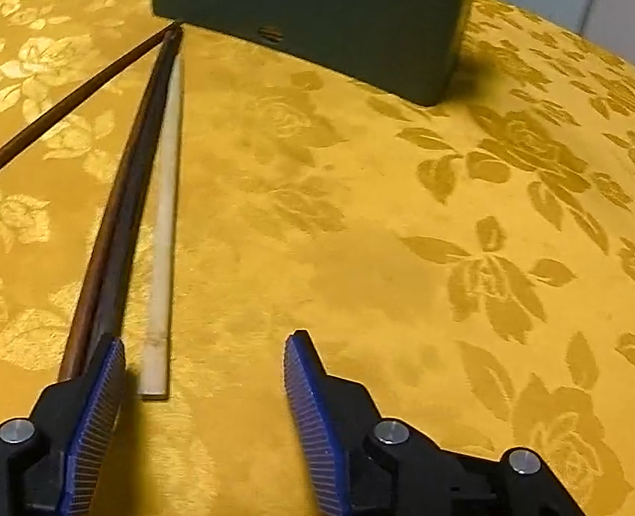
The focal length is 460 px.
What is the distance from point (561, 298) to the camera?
172mm

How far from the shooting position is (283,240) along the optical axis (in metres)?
0.167

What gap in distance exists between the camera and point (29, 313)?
5.08 inches

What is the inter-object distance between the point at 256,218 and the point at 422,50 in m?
0.131

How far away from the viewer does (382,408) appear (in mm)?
133

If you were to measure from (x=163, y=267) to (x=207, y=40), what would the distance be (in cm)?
18.0

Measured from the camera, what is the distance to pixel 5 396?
11.0 cm

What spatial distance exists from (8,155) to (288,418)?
0.168 meters

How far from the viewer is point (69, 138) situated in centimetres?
18.5

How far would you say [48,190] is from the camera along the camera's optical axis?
6.43 inches

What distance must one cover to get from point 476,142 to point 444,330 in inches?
4.70

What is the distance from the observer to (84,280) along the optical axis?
140 millimetres

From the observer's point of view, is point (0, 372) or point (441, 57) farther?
point (441, 57)

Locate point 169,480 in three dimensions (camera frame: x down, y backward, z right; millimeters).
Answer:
(61, -109, -37)

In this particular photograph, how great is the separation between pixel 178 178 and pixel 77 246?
2.01 inches

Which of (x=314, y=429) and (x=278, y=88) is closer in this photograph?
(x=314, y=429)

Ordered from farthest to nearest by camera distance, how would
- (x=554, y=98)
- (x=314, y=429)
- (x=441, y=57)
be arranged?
(x=554, y=98)
(x=441, y=57)
(x=314, y=429)

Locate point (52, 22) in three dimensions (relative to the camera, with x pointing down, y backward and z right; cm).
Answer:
(-17.7, -26.6, -18.7)

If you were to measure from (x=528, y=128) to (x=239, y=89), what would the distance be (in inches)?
6.79

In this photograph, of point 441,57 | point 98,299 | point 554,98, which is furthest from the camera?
point 554,98

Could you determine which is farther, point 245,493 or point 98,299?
point 98,299

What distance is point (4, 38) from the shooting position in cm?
24.7

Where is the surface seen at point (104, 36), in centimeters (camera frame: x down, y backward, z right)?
(-14.6, -25.2, -13.3)
